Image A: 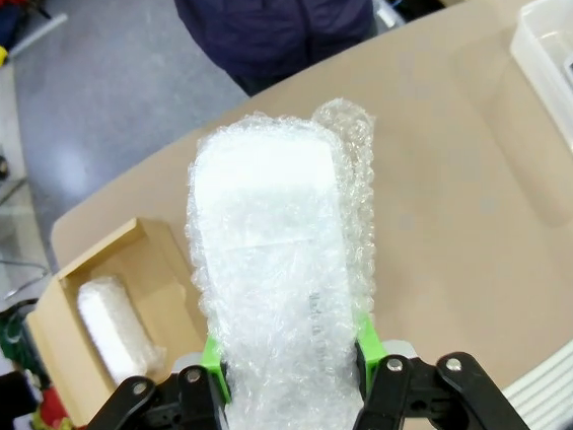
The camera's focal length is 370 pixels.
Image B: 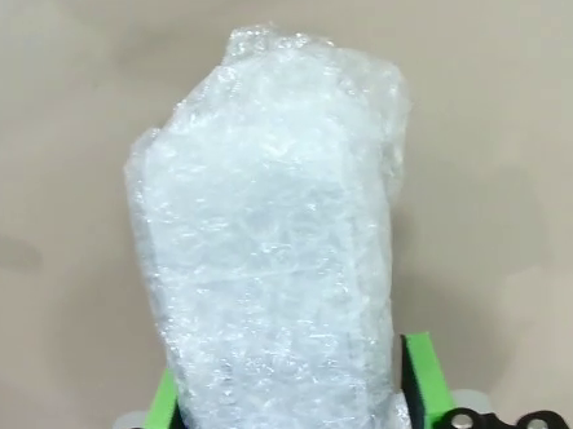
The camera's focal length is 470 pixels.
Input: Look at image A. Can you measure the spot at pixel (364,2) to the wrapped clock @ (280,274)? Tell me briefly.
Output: It's about 66.3 cm.
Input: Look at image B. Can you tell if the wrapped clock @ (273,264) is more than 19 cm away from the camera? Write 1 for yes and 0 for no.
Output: 0
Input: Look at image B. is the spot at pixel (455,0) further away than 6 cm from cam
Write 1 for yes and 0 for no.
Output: 1
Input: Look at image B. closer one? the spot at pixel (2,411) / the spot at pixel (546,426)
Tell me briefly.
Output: The spot at pixel (546,426) is in front.
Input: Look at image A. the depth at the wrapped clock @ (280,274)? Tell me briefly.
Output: The depth is 11.7 cm.
